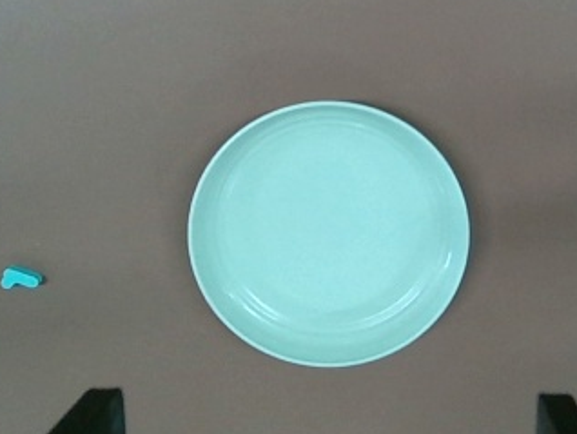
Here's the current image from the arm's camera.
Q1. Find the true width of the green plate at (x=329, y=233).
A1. about 19.9 cm

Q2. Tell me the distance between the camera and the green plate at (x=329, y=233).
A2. about 51.8 cm

